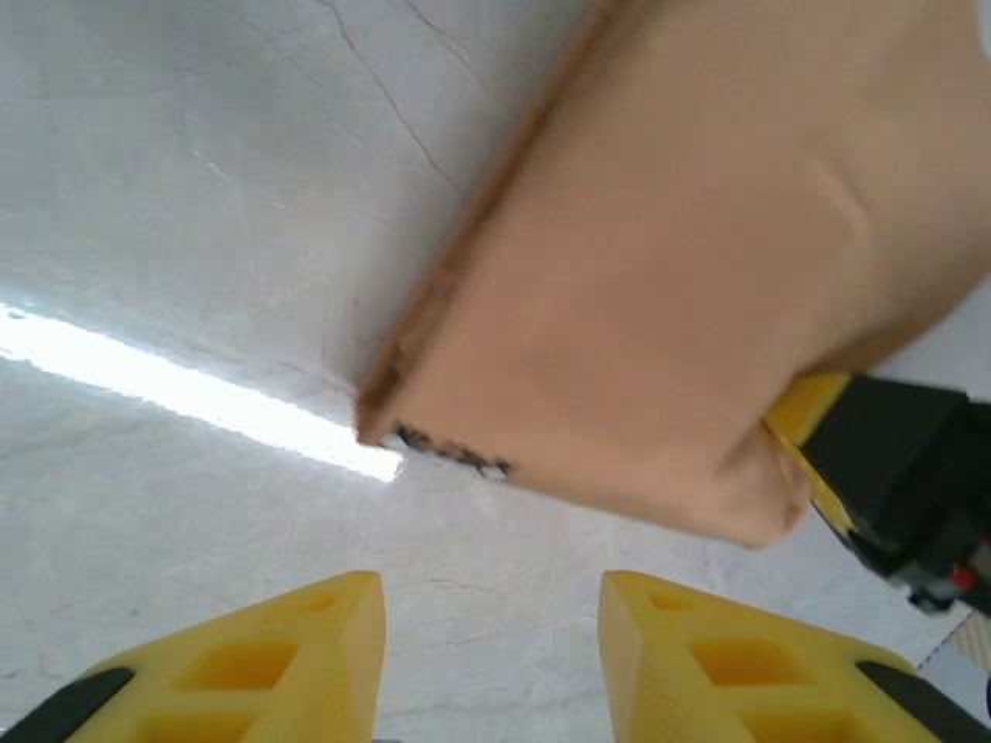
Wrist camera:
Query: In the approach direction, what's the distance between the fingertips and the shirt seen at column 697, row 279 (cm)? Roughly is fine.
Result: 13 cm
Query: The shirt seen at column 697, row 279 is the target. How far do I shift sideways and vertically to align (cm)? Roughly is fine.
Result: 7 cm to the right, then 1 cm up
